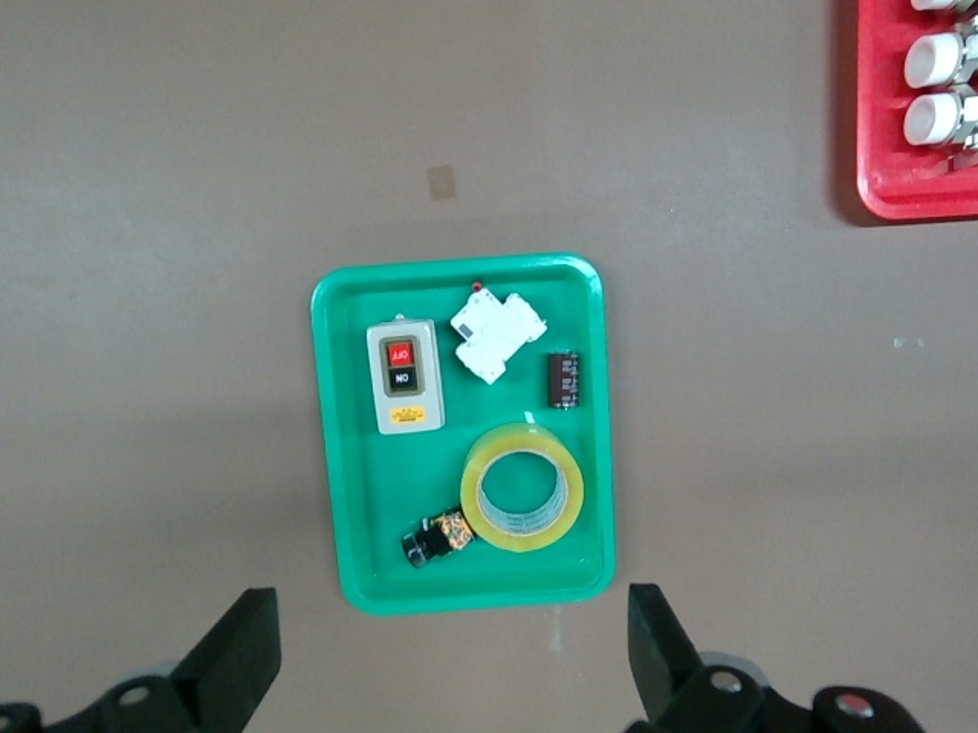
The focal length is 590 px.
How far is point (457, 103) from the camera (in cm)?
53.8
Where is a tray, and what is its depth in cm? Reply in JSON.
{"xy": [388, 480], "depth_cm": 58.0}
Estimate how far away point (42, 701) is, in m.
0.605
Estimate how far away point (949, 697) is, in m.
0.621
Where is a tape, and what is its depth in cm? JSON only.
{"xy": [511, 530], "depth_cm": 54.5}
